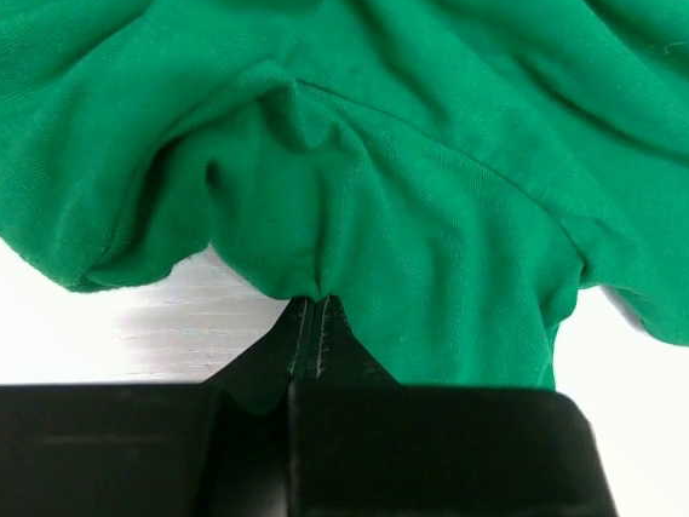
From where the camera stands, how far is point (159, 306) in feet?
0.456

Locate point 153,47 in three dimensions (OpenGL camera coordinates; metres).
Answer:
(-0.045, 0.050, -0.110)

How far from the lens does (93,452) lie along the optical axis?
3.1 centimetres

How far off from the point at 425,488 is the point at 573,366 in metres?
0.185

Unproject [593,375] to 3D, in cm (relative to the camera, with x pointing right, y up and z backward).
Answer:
(10.2, -4.8, -19.5)

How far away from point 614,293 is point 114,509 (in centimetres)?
19.6

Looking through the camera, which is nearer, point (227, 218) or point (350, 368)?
point (350, 368)

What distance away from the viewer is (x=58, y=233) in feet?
0.379

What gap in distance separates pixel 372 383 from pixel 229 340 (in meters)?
0.080

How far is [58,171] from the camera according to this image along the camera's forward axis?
114 mm

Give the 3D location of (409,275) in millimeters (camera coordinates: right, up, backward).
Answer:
(20, -5, -144)

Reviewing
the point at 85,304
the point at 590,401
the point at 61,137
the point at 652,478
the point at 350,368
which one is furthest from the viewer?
the point at 652,478

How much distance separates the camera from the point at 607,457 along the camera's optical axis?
0.707ft

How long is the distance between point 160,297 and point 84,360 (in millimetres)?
31

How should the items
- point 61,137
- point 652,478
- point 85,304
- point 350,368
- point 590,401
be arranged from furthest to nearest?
1. point 652,478
2. point 590,401
3. point 85,304
4. point 61,137
5. point 350,368

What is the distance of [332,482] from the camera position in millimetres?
30

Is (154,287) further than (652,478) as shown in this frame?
No

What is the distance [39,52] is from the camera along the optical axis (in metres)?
0.109

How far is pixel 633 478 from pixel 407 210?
188mm

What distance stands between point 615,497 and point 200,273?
222mm

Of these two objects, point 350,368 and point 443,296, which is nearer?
point 350,368

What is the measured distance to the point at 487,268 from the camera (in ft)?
0.492

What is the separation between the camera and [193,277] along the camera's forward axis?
13.8 centimetres
